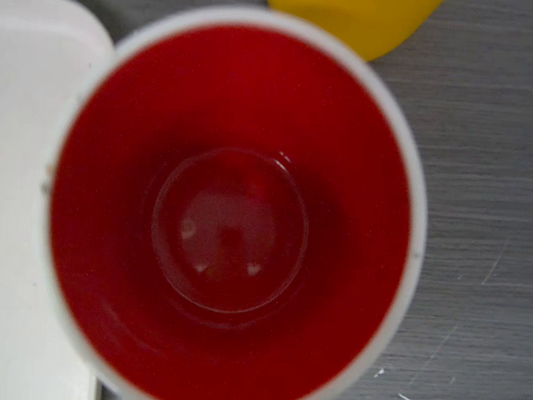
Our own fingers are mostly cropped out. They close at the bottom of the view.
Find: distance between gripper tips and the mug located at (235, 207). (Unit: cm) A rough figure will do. 7cm.
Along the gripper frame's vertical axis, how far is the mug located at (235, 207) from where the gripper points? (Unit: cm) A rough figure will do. Up: 4cm.
